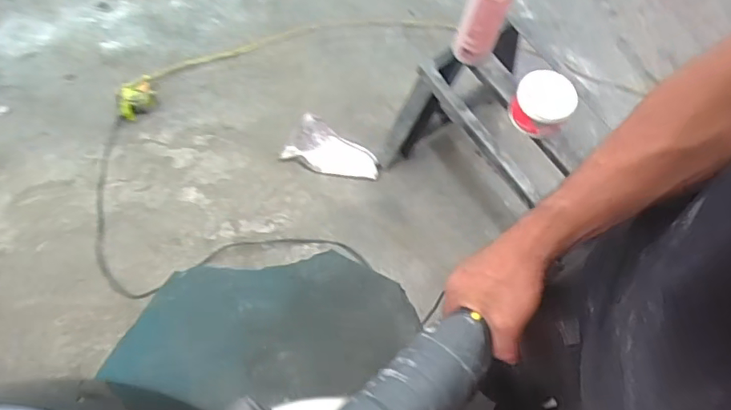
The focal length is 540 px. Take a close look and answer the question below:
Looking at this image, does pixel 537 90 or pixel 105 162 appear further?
pixel 105 162

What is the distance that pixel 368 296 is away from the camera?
74.0cm

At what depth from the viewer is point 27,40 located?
1.278 meters

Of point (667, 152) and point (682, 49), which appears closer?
point (667, 152)

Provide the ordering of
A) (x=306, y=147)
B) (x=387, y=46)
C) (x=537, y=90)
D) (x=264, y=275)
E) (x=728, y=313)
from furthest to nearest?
(x=387, y=46)
(x=306, y=147)
(x=537, y=90)
(x=264, y=275)
(x=728, y=313)

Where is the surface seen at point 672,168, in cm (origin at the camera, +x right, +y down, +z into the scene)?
(22.7, -2.7, 40.3)

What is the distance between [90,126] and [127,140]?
88mm

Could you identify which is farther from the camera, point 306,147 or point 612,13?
point 612,13

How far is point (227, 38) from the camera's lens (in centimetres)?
138.6

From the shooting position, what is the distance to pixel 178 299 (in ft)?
2.377

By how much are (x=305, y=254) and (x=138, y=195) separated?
1.318ft

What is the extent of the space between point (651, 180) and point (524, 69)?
0.861 meters

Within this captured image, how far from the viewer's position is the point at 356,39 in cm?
147.7

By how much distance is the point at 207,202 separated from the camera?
4.153 ft

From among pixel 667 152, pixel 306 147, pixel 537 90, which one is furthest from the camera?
pixel 306 147

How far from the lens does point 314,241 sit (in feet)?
4.220

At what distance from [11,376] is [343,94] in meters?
0.953

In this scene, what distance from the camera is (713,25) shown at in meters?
1.657

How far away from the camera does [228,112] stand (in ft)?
4.421

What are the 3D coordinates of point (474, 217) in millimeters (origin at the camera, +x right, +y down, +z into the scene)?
(275, 31, 1371)

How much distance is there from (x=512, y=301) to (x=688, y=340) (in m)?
0.201

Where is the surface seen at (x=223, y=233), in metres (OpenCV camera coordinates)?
(-0.325, 0.065, 1.246)

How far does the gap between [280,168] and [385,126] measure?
0.297 metres
